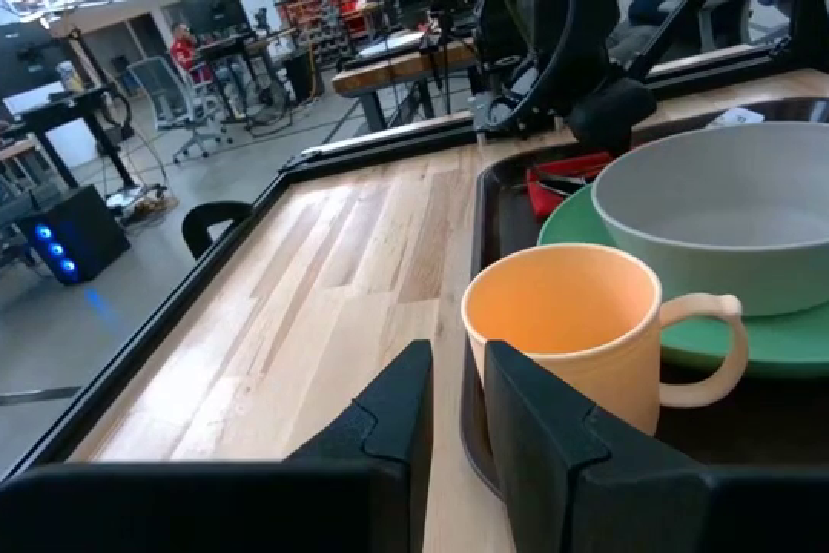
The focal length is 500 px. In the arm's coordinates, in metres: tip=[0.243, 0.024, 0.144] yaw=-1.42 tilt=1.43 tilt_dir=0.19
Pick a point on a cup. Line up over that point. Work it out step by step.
Cup: pixel (564, 300)
Going straight down, the gripper lands: below the image
Offset right in the image ≈ 0.045 m
Offset up in the image ≈ 0.132 m
Image right, in the arm's axes = (cos(yaw), sin(yaw)) = (cos(-1.42), sin(-1.42)) = (0.150, -0.989)
Image up, in the arm's axes = (-sin(yaw), cos(yaw)) = (0.989, 0.150)
Move = offset right × image right + offset up × image up = 0.045 × (0.150, -0.989) + 0.132 × (0.989, 0.150) = (0.137, -0.025) m
Goal = tip + move = (0.243, 0.024) + (0.137, -0.025) = (0.380, -0.001) m
Distance to move = √(0.137² + (-0.025)²) = 0.139 m
Lined up to begin with (within 0.02 m)? 0.139 ≥ 0.02, so no
